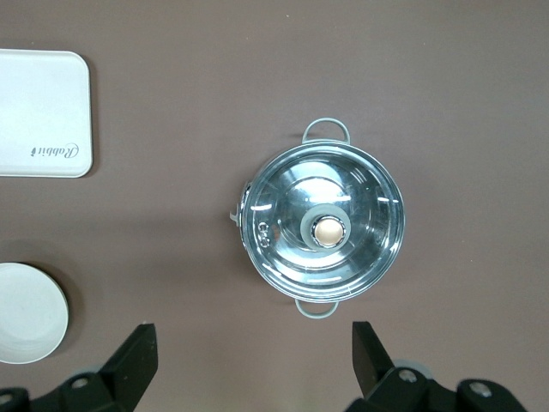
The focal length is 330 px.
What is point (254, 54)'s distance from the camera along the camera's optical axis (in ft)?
1.926

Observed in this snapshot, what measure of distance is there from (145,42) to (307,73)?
29.3 cm

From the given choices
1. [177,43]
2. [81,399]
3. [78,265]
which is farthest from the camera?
[78,265]

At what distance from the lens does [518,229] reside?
628 mm

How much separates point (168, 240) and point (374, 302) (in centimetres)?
41.3

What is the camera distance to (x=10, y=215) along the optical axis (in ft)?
2.030

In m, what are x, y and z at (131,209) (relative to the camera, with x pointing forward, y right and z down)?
(0.619, -0.271, 0.003)

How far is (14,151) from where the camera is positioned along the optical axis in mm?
600

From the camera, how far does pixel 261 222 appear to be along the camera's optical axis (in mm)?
523

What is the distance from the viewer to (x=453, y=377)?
0.664 metres

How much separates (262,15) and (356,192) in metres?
0.352

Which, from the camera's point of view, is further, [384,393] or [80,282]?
[80,282]

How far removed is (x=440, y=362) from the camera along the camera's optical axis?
660 mm

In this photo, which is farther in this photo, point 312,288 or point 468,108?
point 468,108

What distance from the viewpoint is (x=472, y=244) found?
0.631 metres

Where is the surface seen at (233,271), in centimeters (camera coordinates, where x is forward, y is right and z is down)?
(63.5, -8.2, 12.3)

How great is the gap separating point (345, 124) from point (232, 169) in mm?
221

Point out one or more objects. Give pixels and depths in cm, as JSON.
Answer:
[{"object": "rectangular rabbit tray", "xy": [39, 112], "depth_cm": 59.3}, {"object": "lidded steel pot", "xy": [323, 228], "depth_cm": 44.1}]
